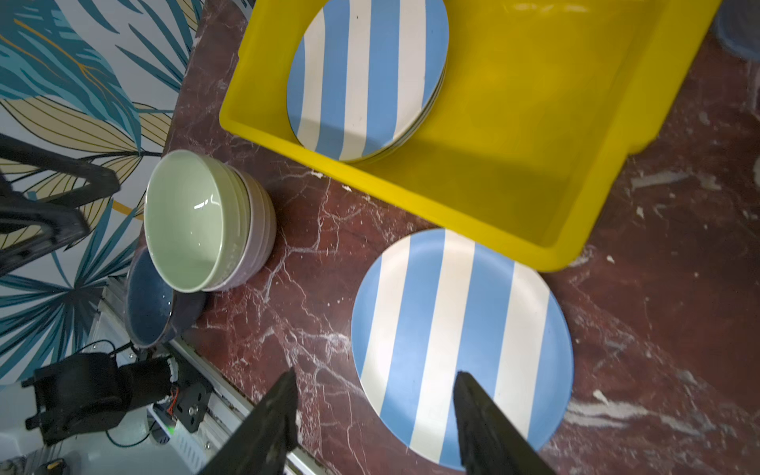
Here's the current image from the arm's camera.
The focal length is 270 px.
**Question:** Figure out the distance from the fingertips to the yellow plastic bin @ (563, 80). Measure in inches.
**Answer:** Approx. 11.4 inches.

**Question:** Tell me whether the blue-and-cream striped plate @ (455, 309) is left or right of the end effector.
**Answer:** Right.

**Question:** In 3D, how far are the fingertips from the pale green bowl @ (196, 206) (inches)?
**Answer:** Approx. 14.1 inches.

